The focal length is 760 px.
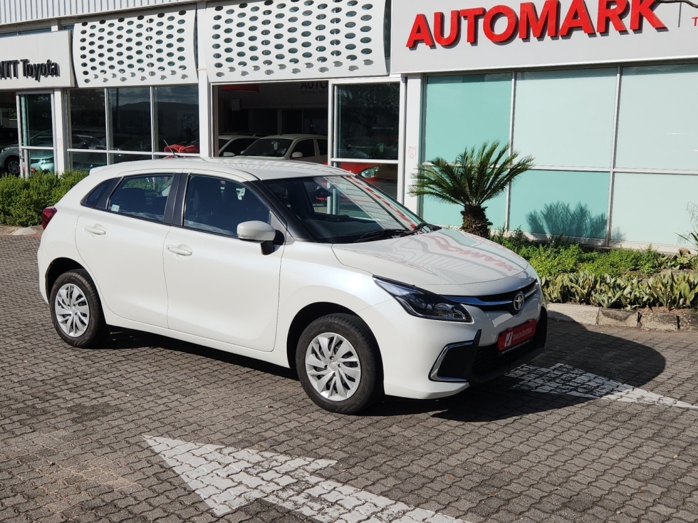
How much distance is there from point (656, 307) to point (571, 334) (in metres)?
1.20

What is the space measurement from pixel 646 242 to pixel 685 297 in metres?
3.73

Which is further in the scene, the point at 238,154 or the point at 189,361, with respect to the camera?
the point at 238,154

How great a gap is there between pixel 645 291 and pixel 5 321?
678 cm

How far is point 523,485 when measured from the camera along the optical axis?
4.21 meters

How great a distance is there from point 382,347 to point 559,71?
8590 mm

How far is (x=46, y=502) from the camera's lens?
394cm

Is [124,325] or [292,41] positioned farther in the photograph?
[292,41]

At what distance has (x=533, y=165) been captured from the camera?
1234cm

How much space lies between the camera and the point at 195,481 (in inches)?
166

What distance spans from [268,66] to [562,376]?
1102 centimetres

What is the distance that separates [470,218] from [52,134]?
1386 cm

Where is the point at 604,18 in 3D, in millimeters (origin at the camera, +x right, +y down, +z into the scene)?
(3770, -3590, 11219)

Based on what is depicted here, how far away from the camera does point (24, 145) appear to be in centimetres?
2142

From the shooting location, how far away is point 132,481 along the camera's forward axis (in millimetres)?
4195

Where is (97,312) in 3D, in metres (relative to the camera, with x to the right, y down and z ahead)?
(-2.18, 0.45, 6.62)

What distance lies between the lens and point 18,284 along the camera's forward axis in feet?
32.5

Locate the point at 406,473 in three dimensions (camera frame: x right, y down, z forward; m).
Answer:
(0.33, 1.21, 4.35)

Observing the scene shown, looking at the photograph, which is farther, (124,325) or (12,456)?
(124,325)

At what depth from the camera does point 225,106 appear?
86.6ft

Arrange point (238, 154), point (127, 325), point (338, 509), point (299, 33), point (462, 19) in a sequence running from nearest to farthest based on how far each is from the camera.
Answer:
1. point (338, 509)
2. point (127, 325)
3. point (462, 19)
4. point (299, 33)
5. point (238, 154)

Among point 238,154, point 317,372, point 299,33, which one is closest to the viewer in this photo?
point 317,372

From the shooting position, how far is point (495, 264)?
5.56 metres
